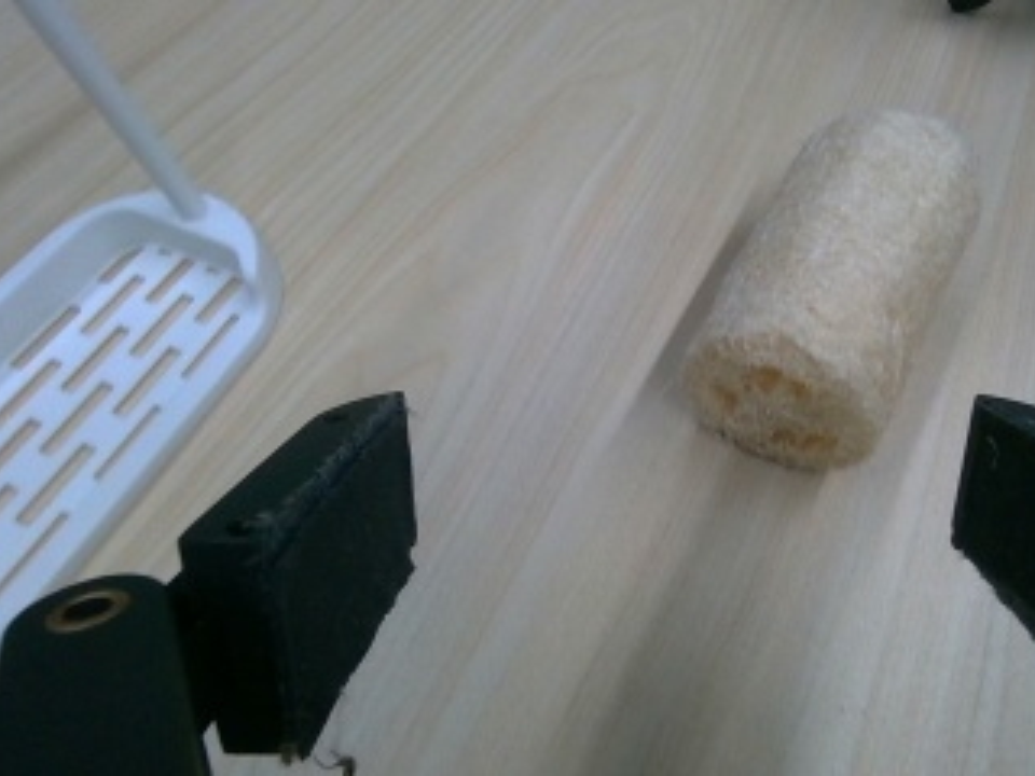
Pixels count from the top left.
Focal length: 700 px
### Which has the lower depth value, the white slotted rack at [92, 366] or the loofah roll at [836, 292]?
loofah roll

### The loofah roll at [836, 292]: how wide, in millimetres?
43

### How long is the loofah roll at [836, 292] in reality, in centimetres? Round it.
9

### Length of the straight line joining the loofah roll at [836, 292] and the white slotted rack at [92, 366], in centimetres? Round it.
19

